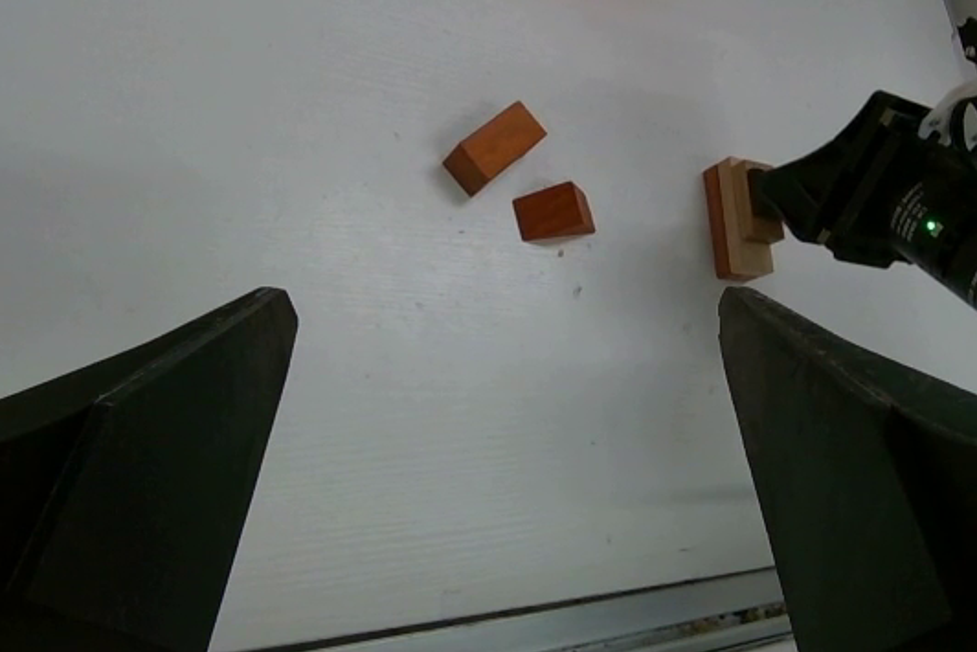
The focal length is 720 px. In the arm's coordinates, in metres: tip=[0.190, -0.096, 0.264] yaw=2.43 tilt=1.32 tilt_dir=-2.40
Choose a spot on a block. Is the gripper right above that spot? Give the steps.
Block: at (515, 131)
Where the gripper would land: (297, 438)
Offset right in the picture ≈ 0.106 m
Offset up in the picture ≈ 0.190 m
Picture right, in the arm's axes = (cos(yaw), sin(yaw)) = (cos(2.43), sin(2.43)) = (-0.757, 0.653)
Picture up, in the arm's axes = (-sin(yaw), cos(yaw)) = (-0.653, -0.757)
Move = offset right · picture right + offset up · picture up = 0.106 · (-0.757, 0.653) + 0.190 · (-0.653, -0.757) = (-0.204, -0.075) m
Target = tip + move = (0.190, -0.096) + (-0.204, -0.075) = (-0.014, -0.171) m
Length of the move = √((-0.204)² + (-0.075)²) = 0.217 m
Lined up (within 0.02 m)? 0.217 ≥ 0.02, so no
